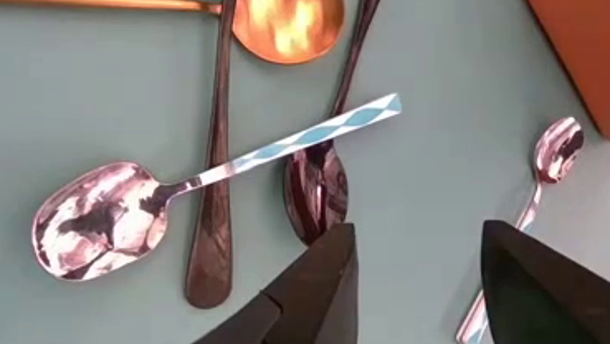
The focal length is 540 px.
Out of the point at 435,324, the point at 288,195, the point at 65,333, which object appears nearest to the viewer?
the point at 65,333

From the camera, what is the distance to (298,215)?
23.9 centimetres

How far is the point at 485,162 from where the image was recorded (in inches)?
13.00

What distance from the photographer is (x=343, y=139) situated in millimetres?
271

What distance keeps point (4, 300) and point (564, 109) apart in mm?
363

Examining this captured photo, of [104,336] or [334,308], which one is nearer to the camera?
[334,308]

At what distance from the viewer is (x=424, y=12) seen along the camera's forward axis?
0.305 meters

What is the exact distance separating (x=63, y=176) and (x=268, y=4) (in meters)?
0.107

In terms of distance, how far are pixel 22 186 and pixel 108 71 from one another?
0.052m

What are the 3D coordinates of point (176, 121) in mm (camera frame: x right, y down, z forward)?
(-52, -21, 226)

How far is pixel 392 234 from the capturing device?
287 millimetres

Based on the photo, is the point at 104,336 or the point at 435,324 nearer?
the point at 104,336

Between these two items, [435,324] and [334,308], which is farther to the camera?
[435,324]

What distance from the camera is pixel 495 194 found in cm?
33.4

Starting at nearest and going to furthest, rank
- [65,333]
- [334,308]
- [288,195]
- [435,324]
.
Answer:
[334,308]
[65,333]
[288,195]
[435,324]

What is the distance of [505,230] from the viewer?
0.312ft

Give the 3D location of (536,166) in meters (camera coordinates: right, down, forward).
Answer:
(0.159, -0.004, 0.352)

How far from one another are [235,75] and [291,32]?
3.1cm

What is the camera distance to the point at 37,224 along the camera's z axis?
18.4 cm

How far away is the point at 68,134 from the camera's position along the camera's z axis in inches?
8.06

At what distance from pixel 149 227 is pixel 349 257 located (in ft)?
0.443

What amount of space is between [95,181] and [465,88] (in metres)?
0.222

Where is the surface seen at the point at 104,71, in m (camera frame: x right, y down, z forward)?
(-0.076, -0.038, 0.212)
